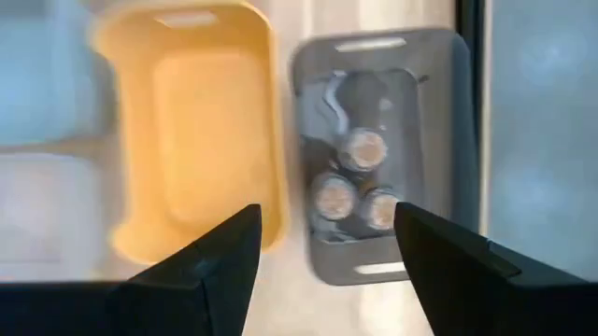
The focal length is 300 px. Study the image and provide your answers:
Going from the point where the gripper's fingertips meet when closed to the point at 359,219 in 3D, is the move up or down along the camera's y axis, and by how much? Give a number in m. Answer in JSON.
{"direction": "down", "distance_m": 0.028}

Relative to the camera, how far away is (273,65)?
23.6cm

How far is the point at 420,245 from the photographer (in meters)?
0.09

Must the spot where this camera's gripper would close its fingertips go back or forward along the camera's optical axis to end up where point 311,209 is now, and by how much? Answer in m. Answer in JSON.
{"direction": "forward", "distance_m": 0.157}

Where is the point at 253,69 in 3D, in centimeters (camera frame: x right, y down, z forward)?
(-4.6, -10.1, 31.0)

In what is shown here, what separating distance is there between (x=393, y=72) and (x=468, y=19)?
0.290 ft

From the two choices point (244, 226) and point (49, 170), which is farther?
point (49, 170)

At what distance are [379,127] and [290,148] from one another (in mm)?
97

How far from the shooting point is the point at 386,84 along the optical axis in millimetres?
314

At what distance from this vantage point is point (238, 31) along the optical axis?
0.888 ft

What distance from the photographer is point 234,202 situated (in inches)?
12.52

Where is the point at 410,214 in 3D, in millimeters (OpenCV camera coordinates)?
(35, 14, 95)

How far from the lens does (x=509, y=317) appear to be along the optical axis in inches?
2.23

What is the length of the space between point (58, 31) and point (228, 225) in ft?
1.15

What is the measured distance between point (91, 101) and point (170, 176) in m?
0.11

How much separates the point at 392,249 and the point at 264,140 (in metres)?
0.16

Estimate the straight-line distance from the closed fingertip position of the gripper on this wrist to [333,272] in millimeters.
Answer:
161

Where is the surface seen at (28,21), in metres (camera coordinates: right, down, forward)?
(-0.273, -0.148, 0.305)

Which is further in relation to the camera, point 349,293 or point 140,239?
point 349,293

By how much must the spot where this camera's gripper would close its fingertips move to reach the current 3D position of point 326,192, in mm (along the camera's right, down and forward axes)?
(13, 2, 150)

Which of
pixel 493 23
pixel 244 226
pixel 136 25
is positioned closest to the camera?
pixel 244 226

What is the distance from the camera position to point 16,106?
0.31 metres

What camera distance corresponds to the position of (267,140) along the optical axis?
12.37 inches

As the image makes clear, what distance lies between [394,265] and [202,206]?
19.9cm

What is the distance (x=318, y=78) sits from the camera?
12.37 inches

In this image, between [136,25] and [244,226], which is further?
[136,25]

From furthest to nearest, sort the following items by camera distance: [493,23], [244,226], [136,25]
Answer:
[493,23]
[136,25]
[244,226]
